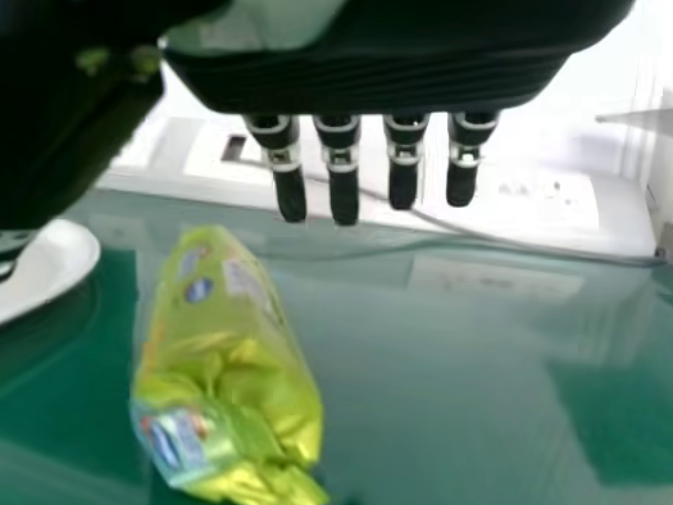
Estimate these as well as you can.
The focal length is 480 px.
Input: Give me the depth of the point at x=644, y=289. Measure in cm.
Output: 40.9 cm.
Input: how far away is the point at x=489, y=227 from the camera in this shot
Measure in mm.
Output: 505 mm.
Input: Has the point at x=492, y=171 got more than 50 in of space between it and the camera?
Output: Nope.
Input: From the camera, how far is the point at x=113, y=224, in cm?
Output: 43.1 cm.
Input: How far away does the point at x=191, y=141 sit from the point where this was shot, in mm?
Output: 563 mm.
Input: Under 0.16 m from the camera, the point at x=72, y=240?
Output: Nope.
